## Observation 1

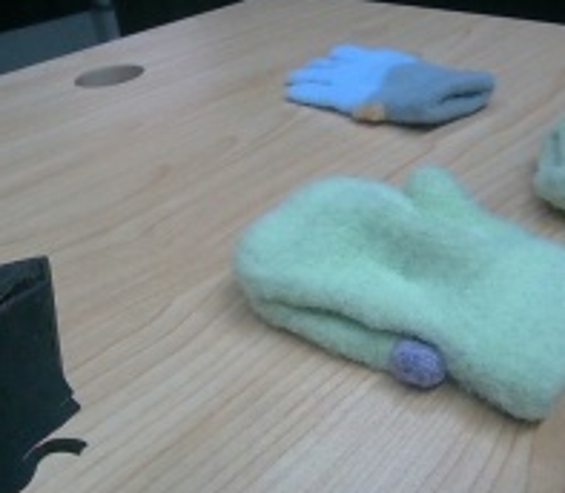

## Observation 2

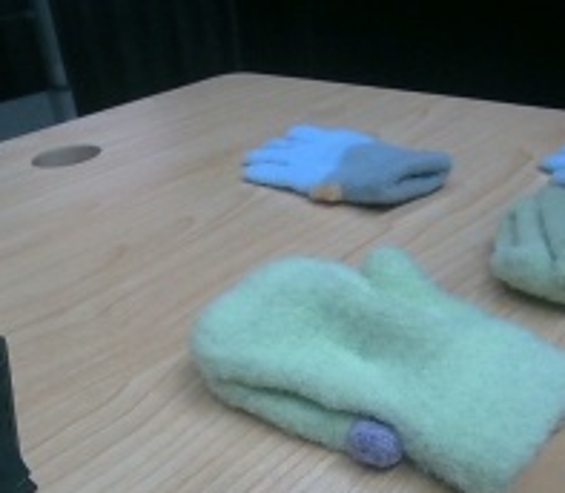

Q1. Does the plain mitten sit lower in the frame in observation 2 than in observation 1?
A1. yes

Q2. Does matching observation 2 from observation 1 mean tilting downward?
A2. no

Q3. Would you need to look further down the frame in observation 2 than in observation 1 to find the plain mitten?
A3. yes

